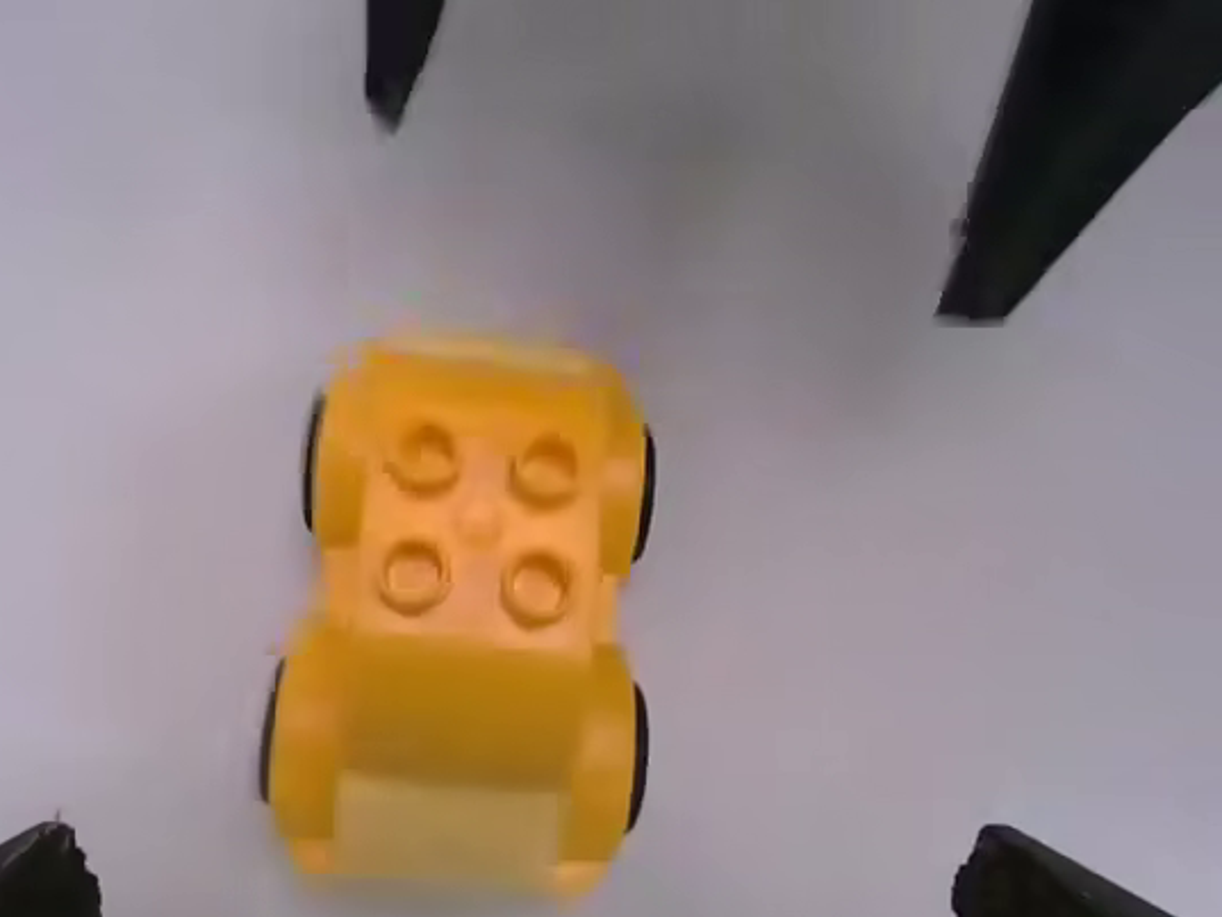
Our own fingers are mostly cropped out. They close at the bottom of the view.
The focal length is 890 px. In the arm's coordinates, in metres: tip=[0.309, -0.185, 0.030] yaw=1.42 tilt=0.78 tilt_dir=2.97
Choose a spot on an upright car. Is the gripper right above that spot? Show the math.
Upright car: at (474, 649)
Going straight down, the gripper lands at: (513, 871)
Offset right in the picture ~ -0.005 m
Offset up in the picture ~ 0.029 m
Picture right, in the arm's axes = (cos(yaw), sin(yaw)) = (cos(1.42), sin(1.42)) = (0.150, 0.989)
Picture up, in the arm's axes = (-sin(yaw), cos(yaw)) = (-0.989, 0.150)
Move = offset right * picture right + offset up * picture up = -0.005 * (0.150, 0.989) + 0.029 * (-0.989, 0.150) = (-0.029, -0.001) m
New position = tip + move = (0.309, -0.185) + (-0.029, -0.001) = (0.280, -0.186) m
Distance to move = sqrt((-0.029)**2 + (-0.001)**2) = 0.029 m
Lined up (within 0.02 m)? 0.029 >= 0.02, so no
